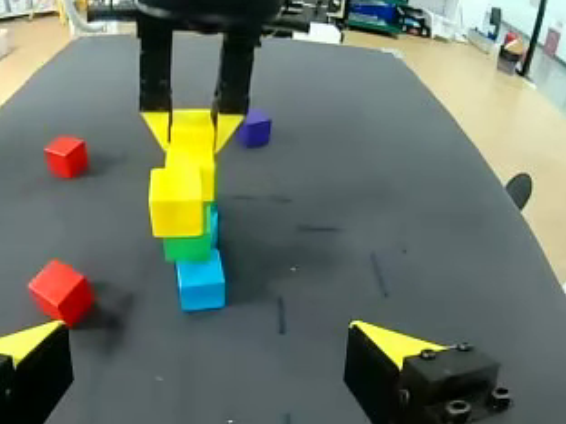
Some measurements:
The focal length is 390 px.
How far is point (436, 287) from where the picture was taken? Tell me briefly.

It's roughly 301 millimeters from the lens.

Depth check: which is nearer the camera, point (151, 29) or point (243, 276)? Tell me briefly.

It looks like point (151, 29) is nearer.

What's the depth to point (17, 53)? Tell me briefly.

Approximately 2554 millimeters.

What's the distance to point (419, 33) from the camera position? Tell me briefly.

4012 millimeters from the camera.

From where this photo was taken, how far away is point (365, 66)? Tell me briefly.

Depth: 654 millimeters.

